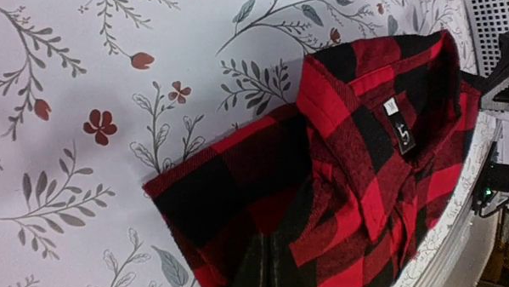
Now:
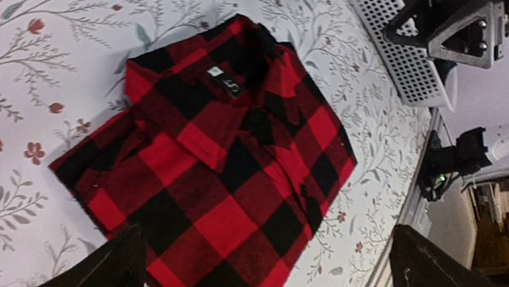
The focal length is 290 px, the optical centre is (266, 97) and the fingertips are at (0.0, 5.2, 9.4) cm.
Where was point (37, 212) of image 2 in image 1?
[97, 212]
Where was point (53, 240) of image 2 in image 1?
[116, 248]
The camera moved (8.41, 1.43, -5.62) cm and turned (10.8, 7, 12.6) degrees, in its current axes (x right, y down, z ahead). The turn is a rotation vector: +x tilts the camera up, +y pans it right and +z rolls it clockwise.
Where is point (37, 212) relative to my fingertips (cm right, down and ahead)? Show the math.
Same point in image 1: (97, 212)
Lens distortion: too large to triangulate
Depth by eye ≈ 15.4 cm
Right of the camera ≈ -16.7 cm
Down from the camera ≈ 8.3 cm
From the fingertips = (right, down, depth) - fingertips = (-16.7, 8.3, 15.4) - (0.0, 5.2, 9.4) = (-16.7, 3.1, 6.0) cm
If I closed now, would that point be between the fingertips? no
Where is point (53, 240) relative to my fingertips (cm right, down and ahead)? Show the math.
Same point in image 1: (116, 248)
Lens distortion: too large to triangulate
Depth by eye ≈ 15.4 cm
Right of the camera ≈ -15.6 cm
Down from the camera ≈ 10.4 cm
From the fingertips = (right, down, depth) - fingertips = (-15.6, 10.4, 15.4) - (0.0, 5.2, 9.4) = (-15.6, 5.2, 6.0) cm
If I closed now, would that point be between the fingertips? no
